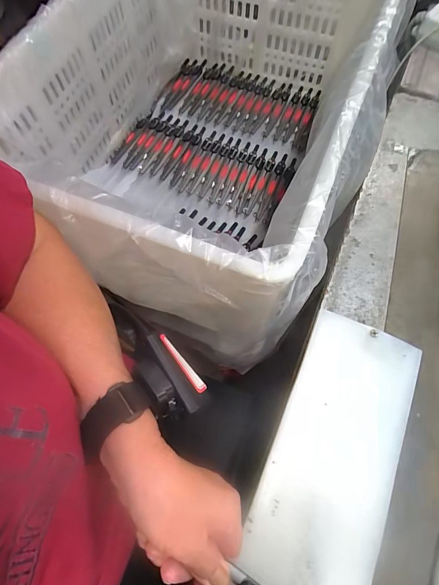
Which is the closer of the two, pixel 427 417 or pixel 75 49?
pixel 427 417

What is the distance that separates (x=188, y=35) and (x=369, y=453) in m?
0.630

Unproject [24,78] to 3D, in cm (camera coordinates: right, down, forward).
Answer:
(-20.7, -22.4, 35.4)

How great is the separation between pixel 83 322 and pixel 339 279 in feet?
0.786

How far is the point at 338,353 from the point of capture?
0.294 meters

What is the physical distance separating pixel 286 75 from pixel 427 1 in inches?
8.19

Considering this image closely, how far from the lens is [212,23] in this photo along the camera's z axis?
1.806ft

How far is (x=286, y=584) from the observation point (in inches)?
8.86

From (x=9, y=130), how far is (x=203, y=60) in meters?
0.393

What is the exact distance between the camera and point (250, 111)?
0.556 meters

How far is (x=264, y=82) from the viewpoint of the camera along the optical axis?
0.582 m

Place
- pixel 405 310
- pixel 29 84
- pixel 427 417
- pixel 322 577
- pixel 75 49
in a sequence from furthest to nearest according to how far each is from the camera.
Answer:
pixel 75 49
pixel 29 84
pixel 405 310
pixel 427 417
pixel 322 577

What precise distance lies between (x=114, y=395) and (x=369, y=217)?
315 millimetres

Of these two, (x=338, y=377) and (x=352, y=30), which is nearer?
(x=338, y=377)

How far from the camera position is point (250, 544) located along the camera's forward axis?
235mm

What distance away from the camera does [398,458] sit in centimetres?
26.7

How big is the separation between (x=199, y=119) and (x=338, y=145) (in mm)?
347

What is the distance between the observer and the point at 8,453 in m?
0.159

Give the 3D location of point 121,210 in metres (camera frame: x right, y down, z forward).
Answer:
(-0.075, -0.062, 0.255)

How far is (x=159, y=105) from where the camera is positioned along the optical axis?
584 millimetres

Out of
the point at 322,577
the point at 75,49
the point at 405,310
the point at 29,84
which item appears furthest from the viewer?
the point at 75,49

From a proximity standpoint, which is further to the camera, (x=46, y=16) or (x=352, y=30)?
(x=352, y=30)

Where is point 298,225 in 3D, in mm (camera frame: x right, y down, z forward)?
(57, -48, 251)
